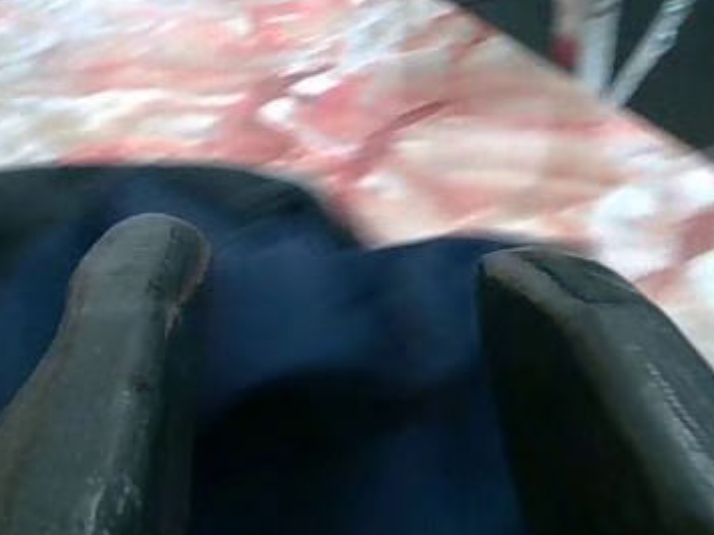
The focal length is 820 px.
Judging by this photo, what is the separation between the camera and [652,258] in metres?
0.28

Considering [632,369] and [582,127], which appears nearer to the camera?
[632,369]

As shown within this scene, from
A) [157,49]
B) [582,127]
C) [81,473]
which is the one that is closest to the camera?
[81,473]

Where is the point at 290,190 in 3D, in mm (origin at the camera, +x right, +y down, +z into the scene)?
(-15, -18, 185)

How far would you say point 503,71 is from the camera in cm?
43.4

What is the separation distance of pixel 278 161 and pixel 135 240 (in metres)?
0.28

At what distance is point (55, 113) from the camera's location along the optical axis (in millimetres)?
442

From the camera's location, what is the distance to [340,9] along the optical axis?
1.792 ft

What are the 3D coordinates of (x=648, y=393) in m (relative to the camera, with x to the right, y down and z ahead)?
(0.023, 0.010, 0.067)

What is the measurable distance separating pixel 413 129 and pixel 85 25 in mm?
325

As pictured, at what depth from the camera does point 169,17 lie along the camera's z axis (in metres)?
0.57

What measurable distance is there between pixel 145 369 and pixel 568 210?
10.53 inches

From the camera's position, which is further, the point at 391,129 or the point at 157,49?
the point at 157,49

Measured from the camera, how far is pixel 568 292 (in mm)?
81

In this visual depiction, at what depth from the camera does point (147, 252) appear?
8.6 centimetres

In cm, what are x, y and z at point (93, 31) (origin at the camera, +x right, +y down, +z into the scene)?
(-19.0, -17.0, 56.6)

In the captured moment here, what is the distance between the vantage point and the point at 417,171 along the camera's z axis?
0.35 m

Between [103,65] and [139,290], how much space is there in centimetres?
46.7

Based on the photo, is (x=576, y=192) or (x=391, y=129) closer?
(x=576, y=192)

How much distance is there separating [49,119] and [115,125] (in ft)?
0.15

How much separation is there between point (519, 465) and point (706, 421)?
28 mm

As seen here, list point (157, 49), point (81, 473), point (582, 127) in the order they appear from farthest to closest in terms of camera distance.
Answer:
1. point (157, 49)
2. point (582, 127)
3. point (81, 473)

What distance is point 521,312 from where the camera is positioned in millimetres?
87
